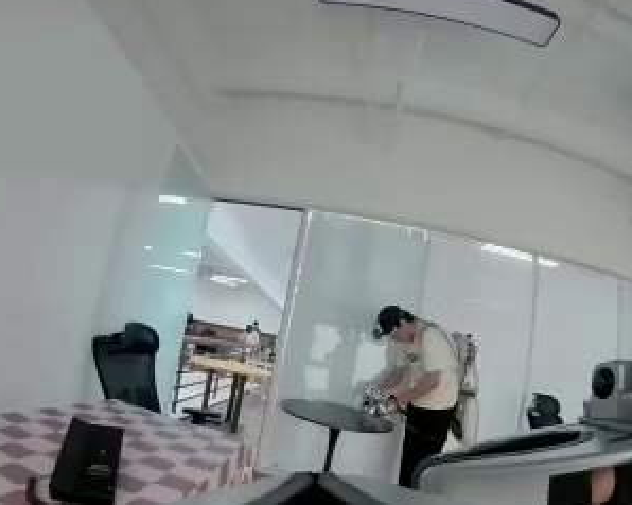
**Question:** Between the surface at (359, 245) and the surface at (404, 279), how far is it?
1. 225 cm
2. 105 cm
3. 23 cm
4. 49 cm
**Answer:** 4. 49 cm

**Question:** Between the surface at (253, 355) and the surface at (119, 370), how far is it?
1. 289 cm
2. 202 cm
3. 141 cm
4. 414 cm
**Answer:** 2. 202 cm

**Question:** Between the surface at (486, 308) and the surface at (340, 276), how far is it?
1. 62 cm
2. 132 cm
**Answer:** 2. 132 cm

**Question:** Depth reading at the surface at (404, 279)?
1. 470 cm
2. 812 cm
3. 272 cm
**Answer:** 3. 272 cm

**Question:** Is the distance from the camera to the surface at (253, 355) greater than the distance to the surface at (119, 370)?
1. Yes
2. No
**Answer:** 1. Yes

